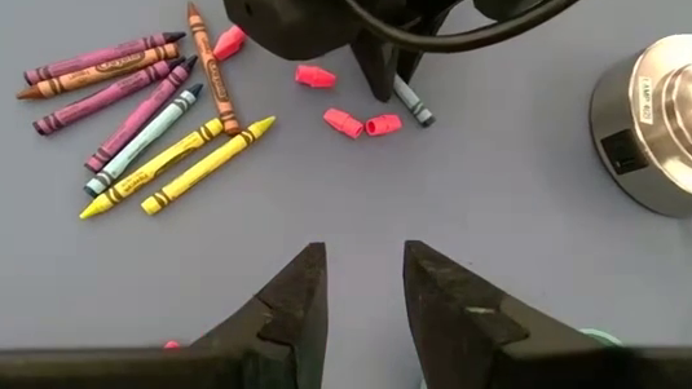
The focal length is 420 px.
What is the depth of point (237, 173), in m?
0.250
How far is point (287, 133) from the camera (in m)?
0.262
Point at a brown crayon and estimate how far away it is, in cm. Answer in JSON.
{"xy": [228, 119], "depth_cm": 25.0}
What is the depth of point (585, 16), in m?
0.329
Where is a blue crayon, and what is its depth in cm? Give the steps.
Pixel: (183, 102)
Edge pixels: (89, 193), (201, 84)
Size in the image = sqrt((201 - 89)**2 + (193 - 84)**2) = 156 px
Real size ~ 8.8 cm
Distance = focal length * real size / size in the image = 420 * 8.8 / 156 = 23.7 cm
